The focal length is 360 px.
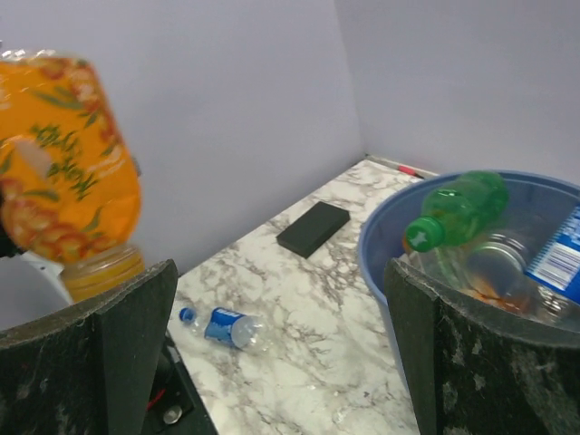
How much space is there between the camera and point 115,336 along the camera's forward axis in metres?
0.10

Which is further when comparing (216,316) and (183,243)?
(183,243)

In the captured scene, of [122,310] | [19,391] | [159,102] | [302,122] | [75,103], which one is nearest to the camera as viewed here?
[19,391]

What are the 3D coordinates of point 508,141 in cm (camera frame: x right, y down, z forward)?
(44.2, -16.0, 72.0)

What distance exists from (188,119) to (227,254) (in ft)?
1.10

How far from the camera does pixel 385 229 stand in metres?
0.43

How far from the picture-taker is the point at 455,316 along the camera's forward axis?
85 mm

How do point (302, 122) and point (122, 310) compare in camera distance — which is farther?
point (302, 122)

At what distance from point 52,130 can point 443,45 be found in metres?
0.78

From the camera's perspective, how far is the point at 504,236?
0.35m

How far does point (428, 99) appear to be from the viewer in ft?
2.71

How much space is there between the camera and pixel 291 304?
70.8cm

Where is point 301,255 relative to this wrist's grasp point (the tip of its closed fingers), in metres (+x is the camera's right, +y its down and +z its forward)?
(0.025, 0.059, 0.654)

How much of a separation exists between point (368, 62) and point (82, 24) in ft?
2.11

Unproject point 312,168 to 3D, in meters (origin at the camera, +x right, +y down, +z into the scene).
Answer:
(0.056, -0.151, 1.036)

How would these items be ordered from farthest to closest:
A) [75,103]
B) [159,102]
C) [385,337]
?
[159,102], [385,337], [75,103]

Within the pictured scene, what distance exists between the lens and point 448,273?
1.178 ft

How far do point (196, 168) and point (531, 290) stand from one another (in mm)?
716

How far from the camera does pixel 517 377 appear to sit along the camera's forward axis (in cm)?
6.0

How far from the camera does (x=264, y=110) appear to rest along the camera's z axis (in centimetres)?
88.4

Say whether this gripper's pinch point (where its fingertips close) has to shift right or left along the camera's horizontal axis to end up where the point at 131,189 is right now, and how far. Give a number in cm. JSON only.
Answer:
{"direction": "left", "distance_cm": 7.3}

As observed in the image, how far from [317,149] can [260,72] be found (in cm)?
27.6

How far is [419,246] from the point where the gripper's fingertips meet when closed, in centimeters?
21.8

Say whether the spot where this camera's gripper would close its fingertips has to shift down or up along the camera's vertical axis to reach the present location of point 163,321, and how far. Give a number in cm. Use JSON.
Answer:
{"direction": "down", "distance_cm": 1.9}

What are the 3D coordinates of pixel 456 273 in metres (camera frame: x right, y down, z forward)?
(0.165, 0.054, 0.357)

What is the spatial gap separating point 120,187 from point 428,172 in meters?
0.89

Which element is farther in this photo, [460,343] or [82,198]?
[82,198]
